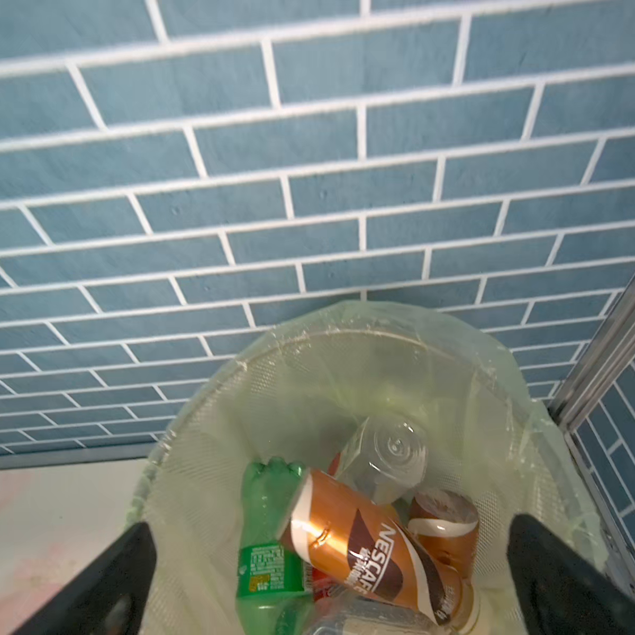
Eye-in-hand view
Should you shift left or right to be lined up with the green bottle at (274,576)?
Left.
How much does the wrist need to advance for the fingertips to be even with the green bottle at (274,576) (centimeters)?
10.2 cm.
